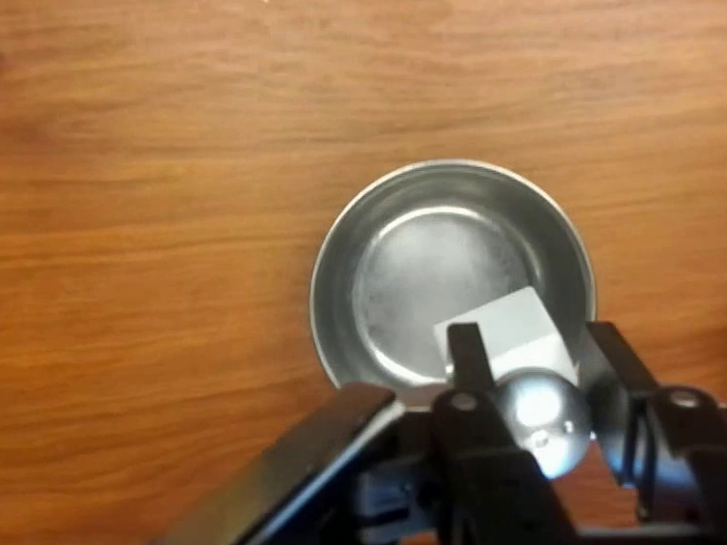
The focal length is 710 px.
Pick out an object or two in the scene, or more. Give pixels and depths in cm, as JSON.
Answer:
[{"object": "bowl", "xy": [423, 263], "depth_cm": 33.2}]

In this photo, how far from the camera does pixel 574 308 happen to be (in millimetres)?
297

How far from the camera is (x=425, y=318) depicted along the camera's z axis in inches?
13.28

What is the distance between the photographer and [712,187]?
1.100 feet

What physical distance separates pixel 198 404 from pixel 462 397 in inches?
9.66

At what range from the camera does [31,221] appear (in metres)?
0.35

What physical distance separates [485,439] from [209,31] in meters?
0.28

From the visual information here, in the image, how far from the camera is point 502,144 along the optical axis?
33.8 centimetres

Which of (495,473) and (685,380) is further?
(685,380)

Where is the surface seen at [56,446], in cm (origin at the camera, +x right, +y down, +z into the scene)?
(-14.6, 8.4, 34.9)

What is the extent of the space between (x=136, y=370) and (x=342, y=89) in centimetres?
16.6

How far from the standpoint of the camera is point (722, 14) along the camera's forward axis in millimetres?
333

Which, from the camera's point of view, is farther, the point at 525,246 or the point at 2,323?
the point at 2,323

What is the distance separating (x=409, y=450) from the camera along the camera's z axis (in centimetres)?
11.3

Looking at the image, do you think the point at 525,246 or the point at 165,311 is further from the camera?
the point at 165,311

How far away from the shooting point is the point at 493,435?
113 mm

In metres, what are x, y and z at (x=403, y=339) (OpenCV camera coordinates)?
(0.019, 0.032, 0.338)

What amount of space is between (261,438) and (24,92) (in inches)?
7.69
